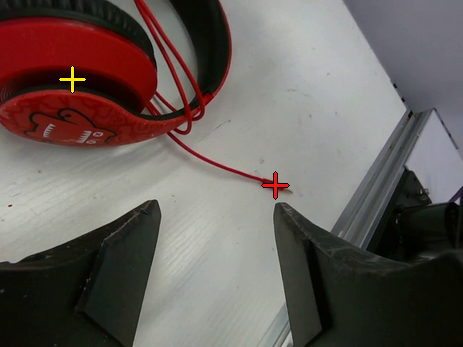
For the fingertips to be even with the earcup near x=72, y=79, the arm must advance 2.9 centimeters.
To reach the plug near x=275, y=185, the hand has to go right.
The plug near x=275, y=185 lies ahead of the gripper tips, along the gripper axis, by 8.1 centimeters.
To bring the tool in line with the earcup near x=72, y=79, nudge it left.
